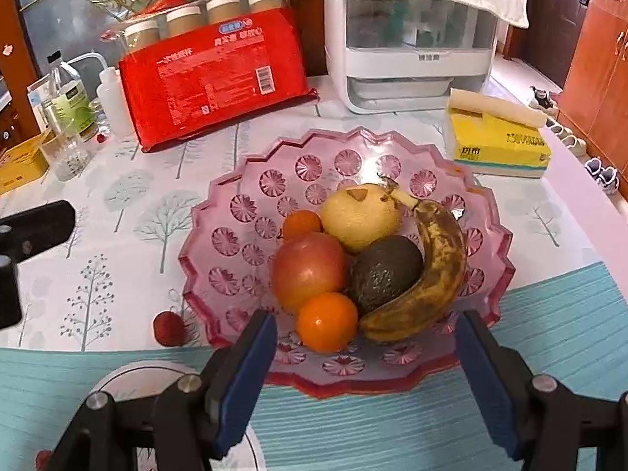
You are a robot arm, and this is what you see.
A vertical partition drawn in the image halfway between the orange near (329,318) and the dark red fruit near (168,323) splits the picture in two. Which part holds the dark red fruit near (168,323): right or left?
left
Project the centers of the brown-spotted banana near (424,303) and the orange near (329,318) onto the image's horizontal axis. Which end of the resulting interval, left or right, comes from the orange near (329,318)?
left
With a gradient filter shading the lower part of the frame, which of the white appliance near (409,32) or the brown-spotted banana near (424,303) receives heavier shading?
the brown-spotted banana
Turn the picture a quarter turn clockwise: would the white appliance near (409,32) be above or below the dark red fruit near (168,323)?
below
Moving at the same steady speed straight from the camera, which could the gripper reach first, the white appliance near (409,32) or the brown-spotted banana near (424,303)?
the brown-spotted banana
Does the brown-spotted banana near (424,303) fall short of being as close to the camera as the white appliance near (409,32)?
no
